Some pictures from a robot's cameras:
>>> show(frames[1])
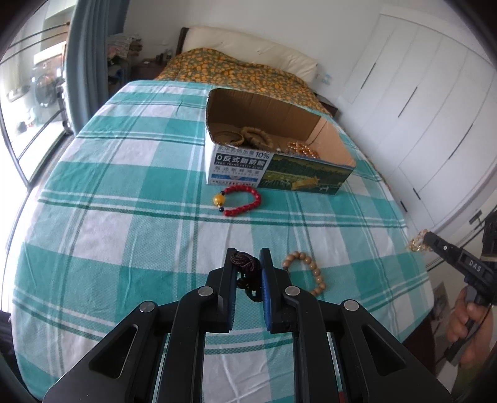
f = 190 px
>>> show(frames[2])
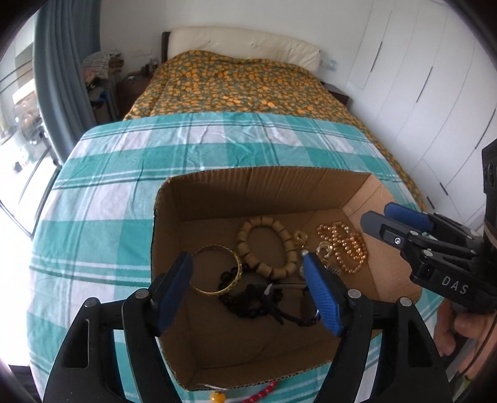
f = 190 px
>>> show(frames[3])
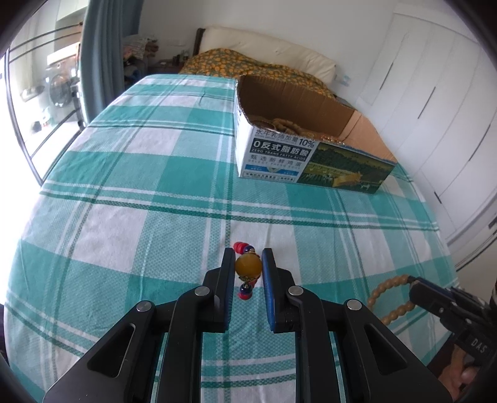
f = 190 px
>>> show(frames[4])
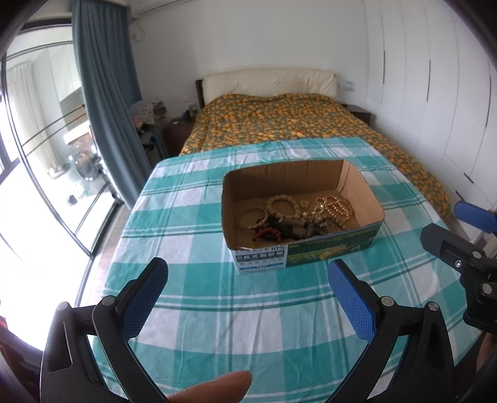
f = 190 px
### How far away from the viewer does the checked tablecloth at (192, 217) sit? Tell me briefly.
It's about 17.9 in away.

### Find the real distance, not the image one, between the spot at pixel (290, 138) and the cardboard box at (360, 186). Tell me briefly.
Roughly 44.4 in in a straight line.

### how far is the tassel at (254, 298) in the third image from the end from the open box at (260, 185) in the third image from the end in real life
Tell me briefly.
My estimate is 5.1 in.

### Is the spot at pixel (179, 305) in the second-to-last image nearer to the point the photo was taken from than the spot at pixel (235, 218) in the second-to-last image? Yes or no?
Yes

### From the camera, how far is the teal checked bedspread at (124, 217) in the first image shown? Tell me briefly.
Close to 8.8 in.

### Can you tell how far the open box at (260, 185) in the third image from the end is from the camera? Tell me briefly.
It's roughly 8.7 in from the lens.

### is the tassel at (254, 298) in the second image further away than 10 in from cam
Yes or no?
No

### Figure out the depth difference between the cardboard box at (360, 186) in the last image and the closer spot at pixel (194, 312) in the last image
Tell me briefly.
Approximately 3.2 in.

